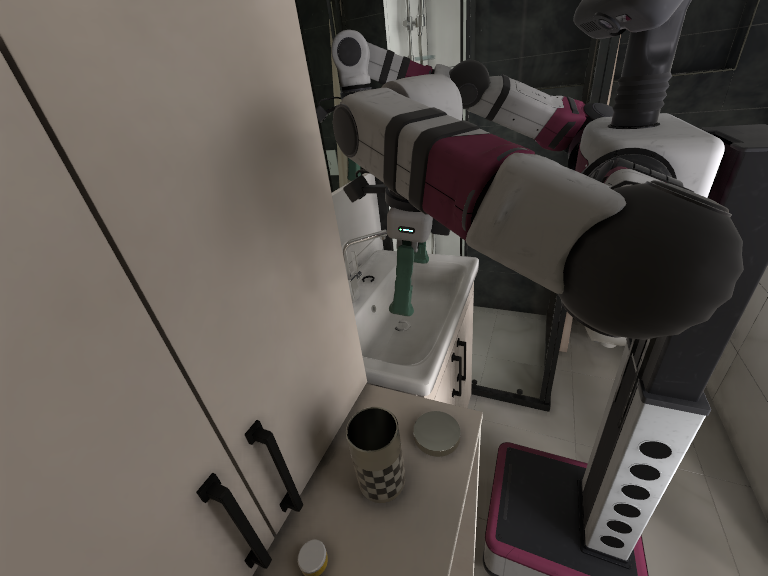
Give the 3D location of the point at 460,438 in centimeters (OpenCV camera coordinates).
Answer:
(14.1, 27.8, 63.9)

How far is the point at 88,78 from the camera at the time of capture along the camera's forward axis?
252 millimetres

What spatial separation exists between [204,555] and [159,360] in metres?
0.254

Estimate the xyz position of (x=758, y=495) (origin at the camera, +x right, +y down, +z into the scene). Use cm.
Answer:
(136.5, 75.7, 125.9)

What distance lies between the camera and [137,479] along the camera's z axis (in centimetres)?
31.8

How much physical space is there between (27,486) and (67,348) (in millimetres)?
98

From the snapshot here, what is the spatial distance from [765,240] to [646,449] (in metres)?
0.478

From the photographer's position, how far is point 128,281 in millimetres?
292

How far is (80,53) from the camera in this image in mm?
246

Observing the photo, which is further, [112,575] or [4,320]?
[112,575]

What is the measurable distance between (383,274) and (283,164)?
0.856 m

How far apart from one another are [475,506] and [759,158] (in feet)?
2.752

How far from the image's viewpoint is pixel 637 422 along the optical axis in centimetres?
70.9

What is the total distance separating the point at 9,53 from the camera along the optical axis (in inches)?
8.46

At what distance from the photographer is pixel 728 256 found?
15.8 cm

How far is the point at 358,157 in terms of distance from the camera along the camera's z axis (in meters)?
0.304

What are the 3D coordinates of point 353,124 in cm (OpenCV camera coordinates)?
(-2.5, -13.6, 28.8)

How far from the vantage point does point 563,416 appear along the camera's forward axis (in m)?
1.646

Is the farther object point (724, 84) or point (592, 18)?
point (724, 84)

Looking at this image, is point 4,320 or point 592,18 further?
point 592,18

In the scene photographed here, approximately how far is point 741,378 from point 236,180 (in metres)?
2.019

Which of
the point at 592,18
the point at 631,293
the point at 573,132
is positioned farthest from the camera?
the point at 573,132

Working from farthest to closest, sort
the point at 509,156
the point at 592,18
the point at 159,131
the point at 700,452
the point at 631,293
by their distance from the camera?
1. the point at 700,452
2. the point at 592,18
3. the point at 159,131
4. the point at 509,156
5. the point at 631,293
